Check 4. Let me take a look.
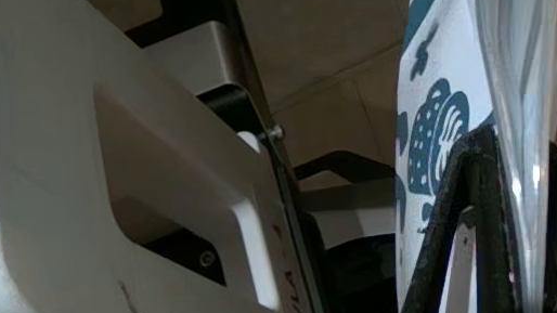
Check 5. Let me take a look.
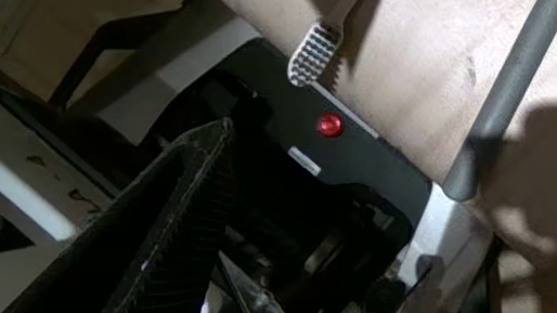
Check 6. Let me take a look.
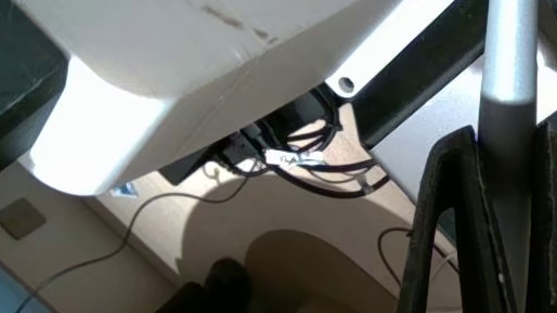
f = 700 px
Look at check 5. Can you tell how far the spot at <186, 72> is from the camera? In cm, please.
77.3 cm

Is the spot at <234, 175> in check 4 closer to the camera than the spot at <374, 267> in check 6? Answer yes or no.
yes

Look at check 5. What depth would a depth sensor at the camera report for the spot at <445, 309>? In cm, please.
73.8 cm

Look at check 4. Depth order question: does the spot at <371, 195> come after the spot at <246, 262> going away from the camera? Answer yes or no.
yes

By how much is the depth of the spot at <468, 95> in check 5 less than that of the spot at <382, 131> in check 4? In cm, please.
92.8 cm

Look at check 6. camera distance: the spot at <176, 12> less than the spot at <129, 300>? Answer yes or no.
yes

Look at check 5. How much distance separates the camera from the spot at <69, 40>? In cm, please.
120.7 cm

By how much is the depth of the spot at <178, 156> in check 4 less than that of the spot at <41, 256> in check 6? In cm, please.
135.7 cm

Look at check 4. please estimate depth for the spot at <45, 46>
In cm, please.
24.9 cm

